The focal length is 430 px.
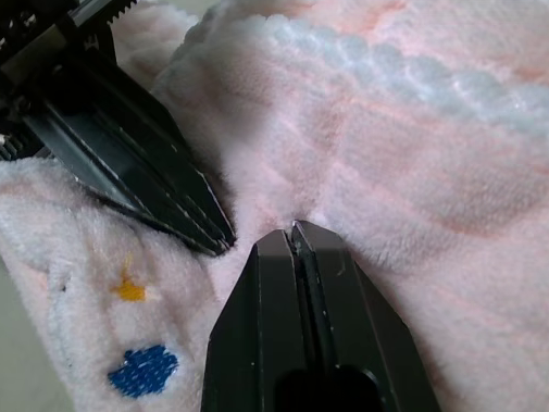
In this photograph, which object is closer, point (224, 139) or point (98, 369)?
point (98, 369)

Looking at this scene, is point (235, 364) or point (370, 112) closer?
point (235, 364)

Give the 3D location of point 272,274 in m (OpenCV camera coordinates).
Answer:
(0.000, 0.011, 0.072)

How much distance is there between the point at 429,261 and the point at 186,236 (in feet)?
0.175

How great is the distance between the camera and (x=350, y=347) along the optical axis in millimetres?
61

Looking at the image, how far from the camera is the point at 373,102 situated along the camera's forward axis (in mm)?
93

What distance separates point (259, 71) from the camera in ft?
0.374

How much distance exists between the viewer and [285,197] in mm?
101

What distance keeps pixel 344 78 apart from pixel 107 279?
69 mm

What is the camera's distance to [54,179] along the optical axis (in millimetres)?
107

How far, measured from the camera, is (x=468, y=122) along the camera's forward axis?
81 millimetres

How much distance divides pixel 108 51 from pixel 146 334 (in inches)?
3.44

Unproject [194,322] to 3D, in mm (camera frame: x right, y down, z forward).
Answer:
(-17, 24, 89)

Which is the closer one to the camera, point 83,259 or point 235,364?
point 235,364

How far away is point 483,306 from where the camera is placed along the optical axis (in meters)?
0.074

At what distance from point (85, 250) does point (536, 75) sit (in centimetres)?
9.9

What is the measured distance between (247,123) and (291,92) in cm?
1.4

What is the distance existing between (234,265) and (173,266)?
0.046ft

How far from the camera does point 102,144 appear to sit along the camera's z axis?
0.111 m

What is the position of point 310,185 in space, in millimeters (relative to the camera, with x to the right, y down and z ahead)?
(8, -5, 99)

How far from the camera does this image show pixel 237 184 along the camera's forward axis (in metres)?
0.109
